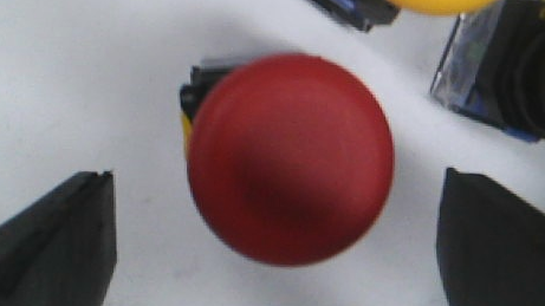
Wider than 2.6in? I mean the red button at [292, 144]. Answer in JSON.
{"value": false}
